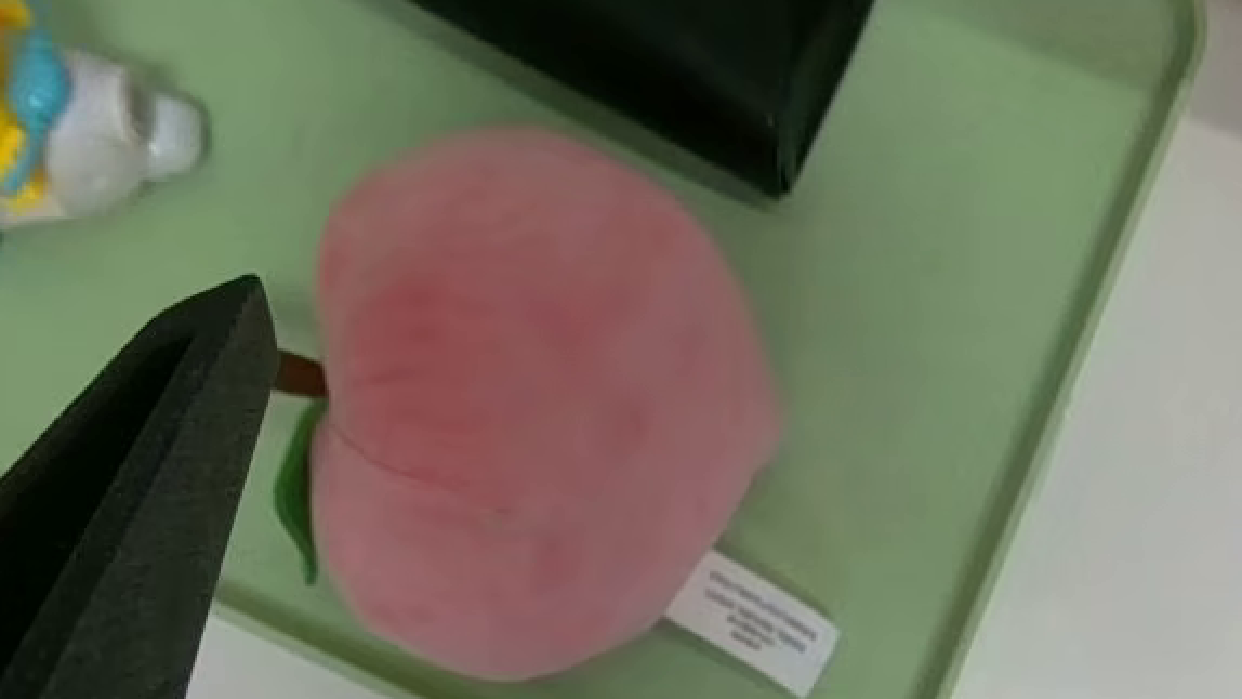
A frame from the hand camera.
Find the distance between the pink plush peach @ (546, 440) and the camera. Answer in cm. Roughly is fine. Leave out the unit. 30
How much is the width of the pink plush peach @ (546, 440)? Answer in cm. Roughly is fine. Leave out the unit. 11
